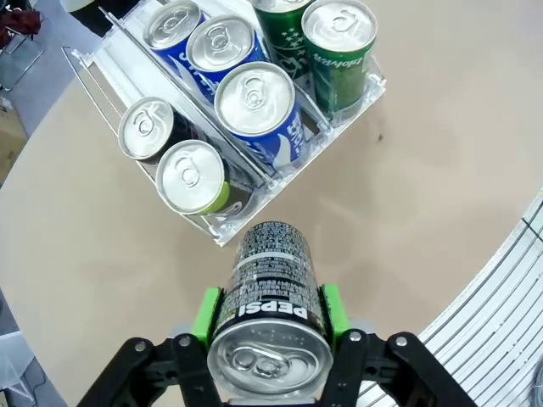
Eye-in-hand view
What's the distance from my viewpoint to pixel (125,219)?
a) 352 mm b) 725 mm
a
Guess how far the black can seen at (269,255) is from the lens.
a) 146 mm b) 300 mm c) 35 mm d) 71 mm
a
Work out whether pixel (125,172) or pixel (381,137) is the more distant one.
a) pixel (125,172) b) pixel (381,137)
a
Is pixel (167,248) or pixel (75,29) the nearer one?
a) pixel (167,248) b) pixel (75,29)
a
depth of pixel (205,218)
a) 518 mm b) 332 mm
b
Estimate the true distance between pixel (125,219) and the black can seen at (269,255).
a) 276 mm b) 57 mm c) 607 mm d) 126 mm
a
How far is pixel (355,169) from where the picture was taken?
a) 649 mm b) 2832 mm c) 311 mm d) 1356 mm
c
